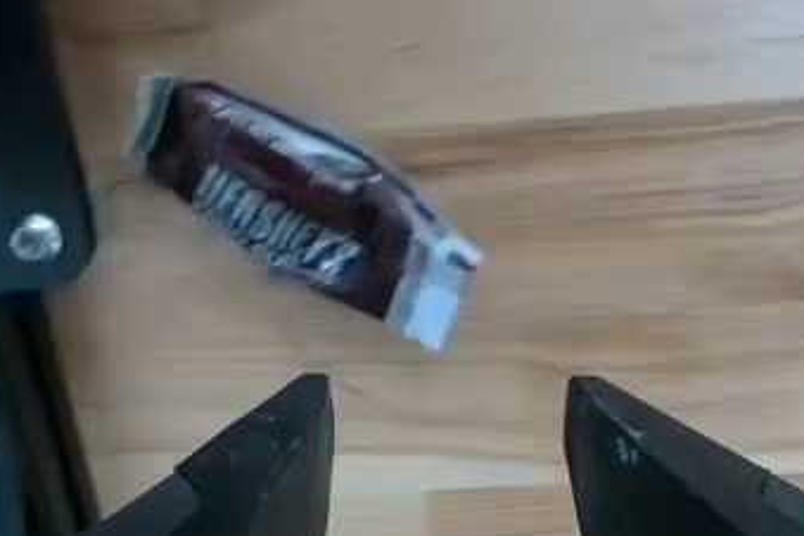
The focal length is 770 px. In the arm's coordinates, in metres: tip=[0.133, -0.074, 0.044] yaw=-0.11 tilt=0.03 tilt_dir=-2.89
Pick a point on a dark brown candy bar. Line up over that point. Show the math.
Dark brown candy bar: pixel (300, 226)
Going straight down, the gripper lands at: (446, 292)
Offset right in the picture ≈ -0.030 m
Offset up in the picture ≈ 0.013 m
Picture right, in the arm's axes = (cos(yaw), sin(yaw)) = (cos(-0.11), sin(-0.11)) = (0.994, -0.110)
Picture up, in the arm's axes = (-sin(yaw), cos(yaw)) = (0.110, 0.994)
Move = offset right × picture right + offset up × picture up = -0.030 × (0.994, -0.110) + 0.013 × (0.110, 0.994) = (-0.028, 0.016) m
Target = tip + move = (0.133, -0.074) + (-0.028, 0.016) = (0.105, -0.058) m
Length of the move = √((-0.028)² + 0.016²) = 0.032 m
Lined up to begin with (within 0.02 m)? 0.032 ≥ 0.02, so no
